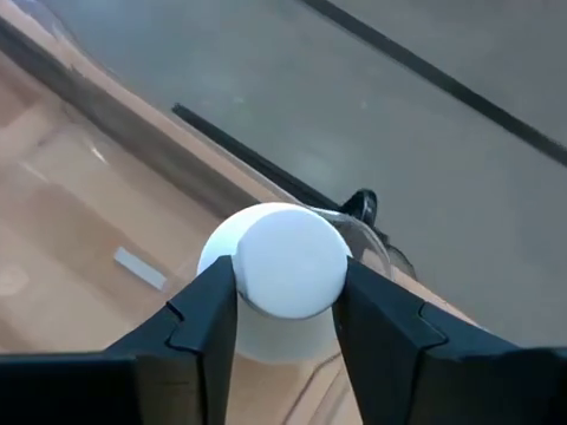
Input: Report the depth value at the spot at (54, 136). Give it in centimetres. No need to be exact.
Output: 27 cm.
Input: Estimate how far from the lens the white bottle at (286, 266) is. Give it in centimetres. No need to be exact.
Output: 10 cm.
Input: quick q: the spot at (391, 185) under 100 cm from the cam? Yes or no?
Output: No.
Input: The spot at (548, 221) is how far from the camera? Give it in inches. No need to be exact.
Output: 53 in.
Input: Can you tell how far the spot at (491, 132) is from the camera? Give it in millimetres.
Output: 1438 mm.
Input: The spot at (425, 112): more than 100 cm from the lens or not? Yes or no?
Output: Yes.
